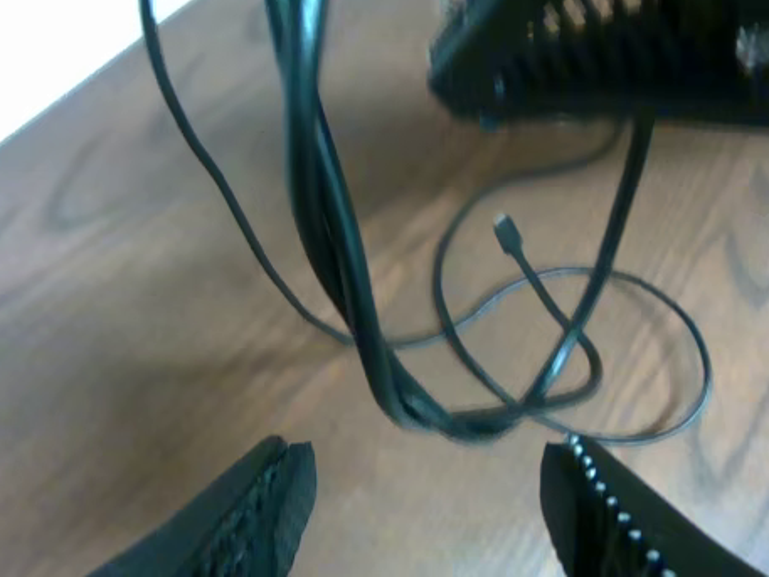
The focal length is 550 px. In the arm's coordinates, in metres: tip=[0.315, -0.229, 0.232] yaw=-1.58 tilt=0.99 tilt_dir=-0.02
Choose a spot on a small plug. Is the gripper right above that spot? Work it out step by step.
Small plug: pixel (507, 229)
Going straight down, the gripper lands at: (421, 556)
Error right in the picture ≈ 0.061 m
Error up in the picture ≈ 0.218 m
Picture right, in the arm's axes = (cos(yaw), sin(yaw)) = (cos(-1.58), sin(-1.58)) = (-0.009, -1.000)
Picture up, in the arm's axes = (-sin(yaw), cos(yaw)) = (1.000, -0.009)
Move = error right · picture right + error up · picture up = 0.061 · (-0.009, -1.000) + 0.218 · (1.000, -0.009) = (0.217, -0.063) m
Goal = tip + move = (0.315, -0.229) + (0.217, -0.063) = (0.532, -0.292) m
Distance to move = √(0.217² + (-0.063)²) = 0.226 m
Lined up (within 0.02 m)? 0.226 ≥ 0.02, so no
